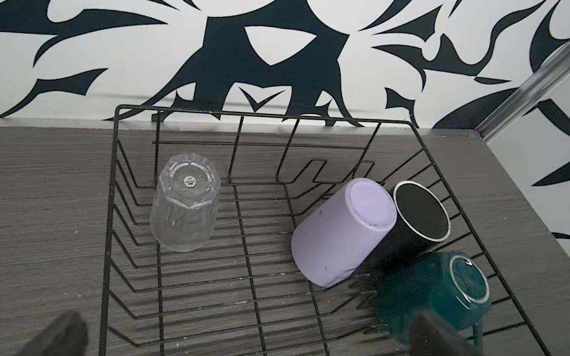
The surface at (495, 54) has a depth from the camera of 27.6 inches.
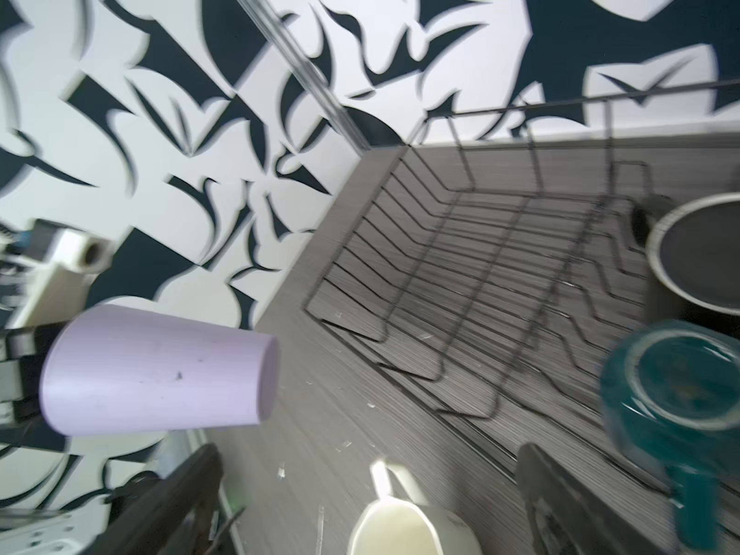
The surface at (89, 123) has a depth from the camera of 20.3 inches.
